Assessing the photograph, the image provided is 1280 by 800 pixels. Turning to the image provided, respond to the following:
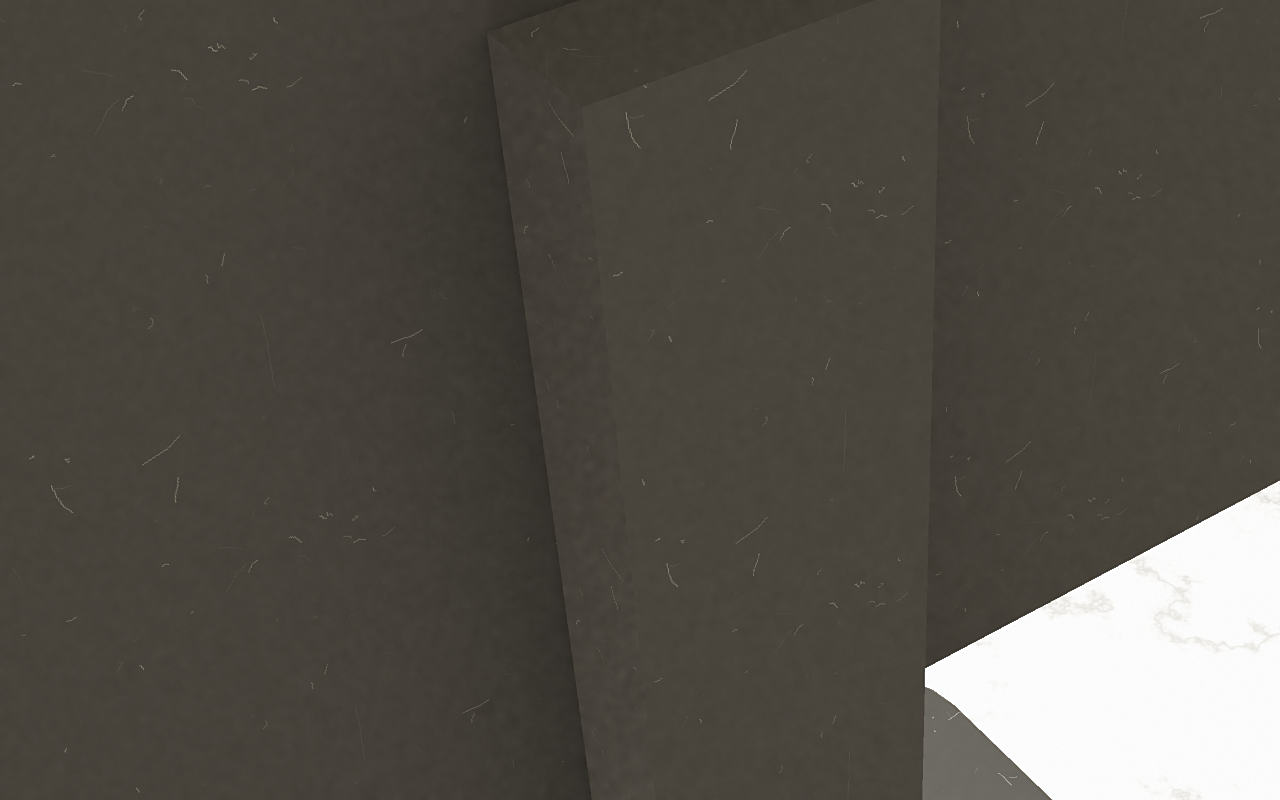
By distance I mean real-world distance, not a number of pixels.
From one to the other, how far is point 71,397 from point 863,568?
129mm

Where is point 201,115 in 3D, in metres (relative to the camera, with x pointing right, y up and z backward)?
(-0.054, 0.035, -0.240)

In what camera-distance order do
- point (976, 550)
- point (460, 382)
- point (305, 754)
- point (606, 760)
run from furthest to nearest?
point (976, 550) > point (606, 760) > point (305, 754) > point (460, 382)

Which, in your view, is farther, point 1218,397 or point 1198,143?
point 1218,397

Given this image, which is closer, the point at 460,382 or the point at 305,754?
the point at 460,382

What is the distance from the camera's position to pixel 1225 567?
0.562m

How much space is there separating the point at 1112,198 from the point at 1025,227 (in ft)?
0.065

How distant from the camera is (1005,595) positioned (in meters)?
0.388

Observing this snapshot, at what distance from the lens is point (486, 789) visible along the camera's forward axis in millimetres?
334

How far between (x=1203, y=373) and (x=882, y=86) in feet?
0.496

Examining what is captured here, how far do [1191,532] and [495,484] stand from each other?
1.094 feet

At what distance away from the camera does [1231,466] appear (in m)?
0.408

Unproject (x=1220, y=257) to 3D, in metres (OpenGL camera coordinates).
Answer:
(0.110, 0.027, -0.368)

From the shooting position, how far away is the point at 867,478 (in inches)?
11.90

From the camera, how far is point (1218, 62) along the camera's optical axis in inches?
13.31

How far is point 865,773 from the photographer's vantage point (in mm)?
344

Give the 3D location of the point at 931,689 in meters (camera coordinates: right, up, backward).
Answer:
(0.078, -0.078, -0.521)

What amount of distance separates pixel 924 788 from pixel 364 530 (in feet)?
0.811

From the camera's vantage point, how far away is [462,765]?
0.327 metres

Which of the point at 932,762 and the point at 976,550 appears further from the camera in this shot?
the point at 932,762

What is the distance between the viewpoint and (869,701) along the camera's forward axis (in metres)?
0.334

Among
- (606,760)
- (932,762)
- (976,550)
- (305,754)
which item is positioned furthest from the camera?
(932,762)

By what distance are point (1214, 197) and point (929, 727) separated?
19.8 cm
